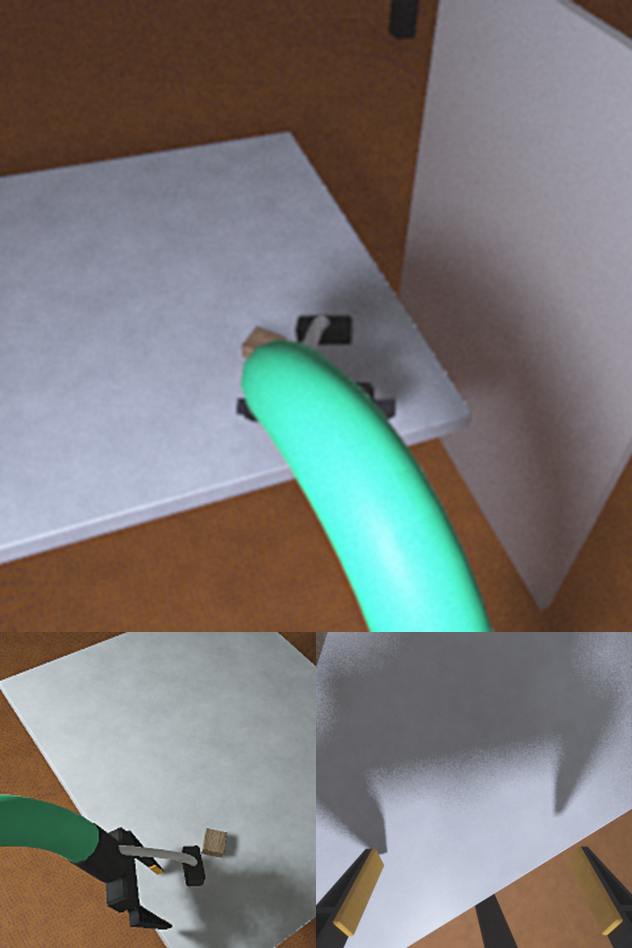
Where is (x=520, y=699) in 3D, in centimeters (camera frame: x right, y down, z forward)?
(2.9, -5.7, 11.5)

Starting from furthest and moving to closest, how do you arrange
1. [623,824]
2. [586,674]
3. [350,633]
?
[623,824] > [586,674] > [350,633]

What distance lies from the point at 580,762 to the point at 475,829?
0.269 ft

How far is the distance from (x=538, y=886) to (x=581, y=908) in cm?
27.9

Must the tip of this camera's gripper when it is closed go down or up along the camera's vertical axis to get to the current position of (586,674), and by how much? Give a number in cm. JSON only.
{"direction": "up", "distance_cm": 11.1}

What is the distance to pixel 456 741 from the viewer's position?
0.360 ft

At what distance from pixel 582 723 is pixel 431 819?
11.6 centimetres

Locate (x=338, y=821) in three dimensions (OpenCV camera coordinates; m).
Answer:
(-0.075, 0.017, 0.102)

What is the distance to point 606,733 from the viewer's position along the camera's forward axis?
0.125 metres

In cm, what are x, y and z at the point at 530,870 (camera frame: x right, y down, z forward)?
(3.7, 5.2, 12.0)

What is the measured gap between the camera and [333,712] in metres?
0.099

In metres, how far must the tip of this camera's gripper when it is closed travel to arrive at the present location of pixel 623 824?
1.208

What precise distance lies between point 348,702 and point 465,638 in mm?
76

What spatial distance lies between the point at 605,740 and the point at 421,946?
110.2 cm

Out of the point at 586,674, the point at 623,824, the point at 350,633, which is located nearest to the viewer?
the point at 350,633

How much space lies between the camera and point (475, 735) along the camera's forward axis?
0.111 meters

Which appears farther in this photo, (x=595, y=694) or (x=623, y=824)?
(x=623, y=824)

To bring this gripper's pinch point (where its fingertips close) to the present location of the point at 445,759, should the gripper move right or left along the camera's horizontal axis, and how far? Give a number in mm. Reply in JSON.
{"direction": "left", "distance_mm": 18}

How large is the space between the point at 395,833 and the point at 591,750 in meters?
0.136

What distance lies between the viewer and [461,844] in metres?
0.113

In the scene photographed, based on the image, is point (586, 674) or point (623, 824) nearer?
point (586, 674)

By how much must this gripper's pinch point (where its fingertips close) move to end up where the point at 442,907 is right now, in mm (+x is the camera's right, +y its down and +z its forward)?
(-20, 37, 15)

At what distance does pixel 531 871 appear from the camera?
3.010 feet

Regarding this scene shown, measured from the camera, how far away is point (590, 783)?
124 millimetres

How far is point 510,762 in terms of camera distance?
115 millimetres

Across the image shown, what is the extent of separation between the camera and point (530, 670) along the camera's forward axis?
11.5cm

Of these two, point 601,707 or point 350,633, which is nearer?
point 350,633
